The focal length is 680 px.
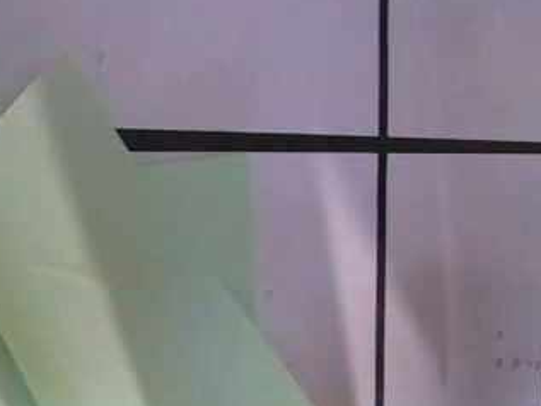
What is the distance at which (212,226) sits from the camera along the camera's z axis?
133 millimetres

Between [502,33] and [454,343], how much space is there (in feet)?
0.306

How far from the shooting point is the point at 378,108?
6.68 inches

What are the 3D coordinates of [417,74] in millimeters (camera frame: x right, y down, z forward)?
(37, -33, 181)

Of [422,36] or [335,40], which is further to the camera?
[422,36]

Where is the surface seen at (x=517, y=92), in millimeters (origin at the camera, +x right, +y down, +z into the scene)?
(76, -34, 219)

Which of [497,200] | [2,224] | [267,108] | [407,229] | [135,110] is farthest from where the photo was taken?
[497,200]

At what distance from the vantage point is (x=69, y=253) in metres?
0.103

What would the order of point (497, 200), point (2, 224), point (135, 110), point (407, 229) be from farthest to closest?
point (497, 200)
point (407, 229)
point (135, 110)
point (2, 224)

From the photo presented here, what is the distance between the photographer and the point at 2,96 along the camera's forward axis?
0.103m

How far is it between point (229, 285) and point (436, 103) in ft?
0.276

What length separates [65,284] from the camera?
4.05 inches

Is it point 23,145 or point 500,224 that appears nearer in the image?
point 23,145

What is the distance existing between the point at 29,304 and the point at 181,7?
61mm

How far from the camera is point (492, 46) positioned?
0.679ft

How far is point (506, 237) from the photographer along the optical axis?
0.218 m

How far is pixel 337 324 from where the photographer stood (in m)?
0.161

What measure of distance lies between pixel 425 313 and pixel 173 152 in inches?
3.76

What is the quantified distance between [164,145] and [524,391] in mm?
170

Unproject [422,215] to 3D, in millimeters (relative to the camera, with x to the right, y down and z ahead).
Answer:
(40, 4, 185)

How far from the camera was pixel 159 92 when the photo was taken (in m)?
0.124

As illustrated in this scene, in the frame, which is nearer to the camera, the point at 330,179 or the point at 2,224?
the point at 2,224

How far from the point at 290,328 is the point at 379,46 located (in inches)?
2.81
